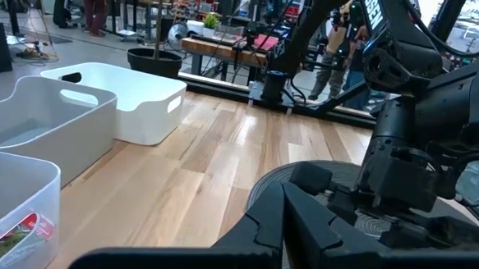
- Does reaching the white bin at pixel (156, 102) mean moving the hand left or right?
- left
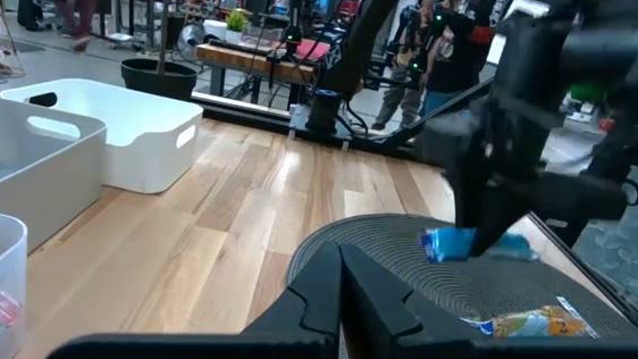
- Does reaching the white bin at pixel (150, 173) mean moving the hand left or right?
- left
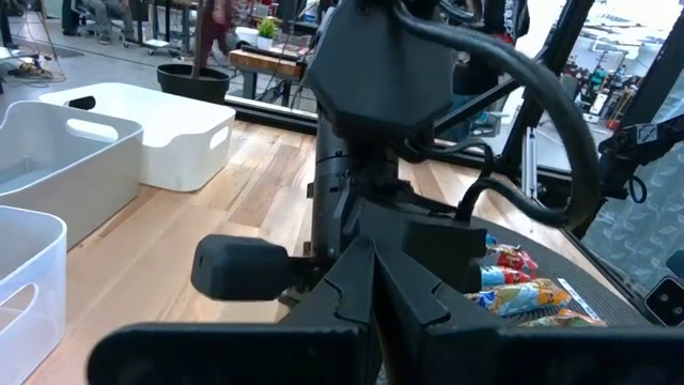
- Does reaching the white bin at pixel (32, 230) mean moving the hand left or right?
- left
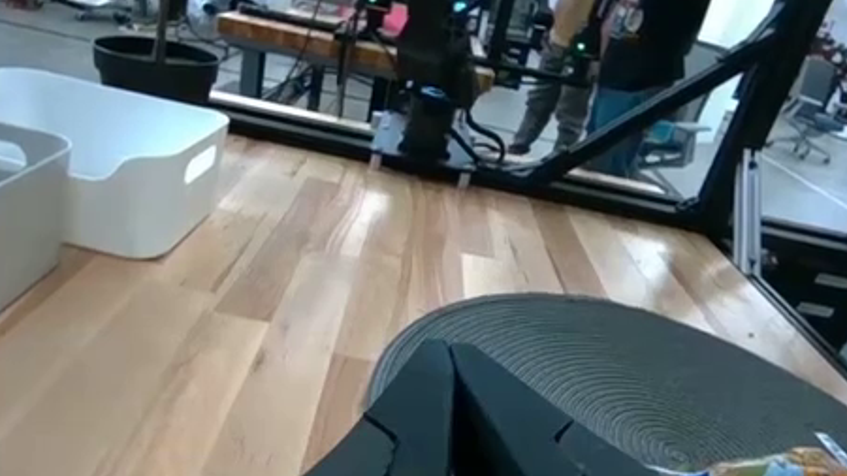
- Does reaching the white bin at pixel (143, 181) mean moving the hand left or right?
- left
